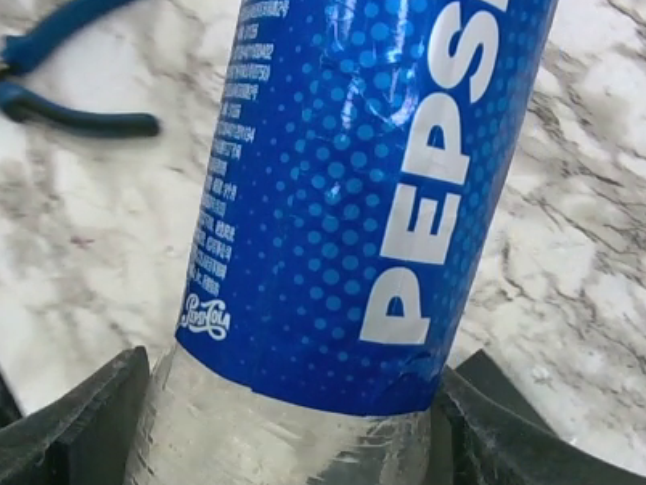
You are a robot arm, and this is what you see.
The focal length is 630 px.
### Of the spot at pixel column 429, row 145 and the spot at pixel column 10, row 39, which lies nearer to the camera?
the spot at pixel column 429, row 145

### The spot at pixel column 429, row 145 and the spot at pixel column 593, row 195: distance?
23.8 cm

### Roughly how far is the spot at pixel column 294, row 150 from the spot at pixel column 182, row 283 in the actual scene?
25.1 cm

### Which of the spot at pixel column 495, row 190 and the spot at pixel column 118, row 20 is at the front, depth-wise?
the spot at pixel column 495, row 190

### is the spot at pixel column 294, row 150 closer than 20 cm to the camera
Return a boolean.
true

